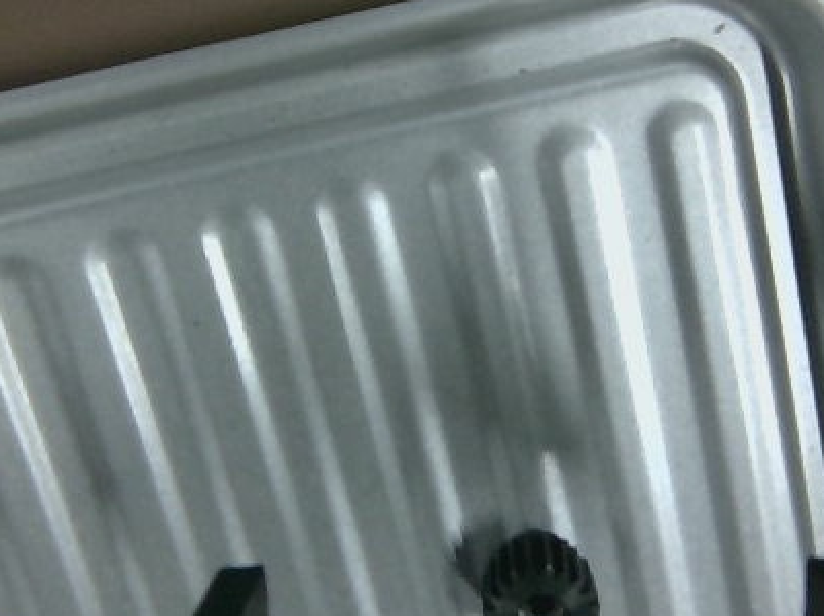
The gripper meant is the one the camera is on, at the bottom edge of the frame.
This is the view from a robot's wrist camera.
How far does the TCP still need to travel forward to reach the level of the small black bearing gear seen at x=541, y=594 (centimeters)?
1.4

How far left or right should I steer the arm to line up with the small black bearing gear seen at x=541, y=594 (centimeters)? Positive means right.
+0.3

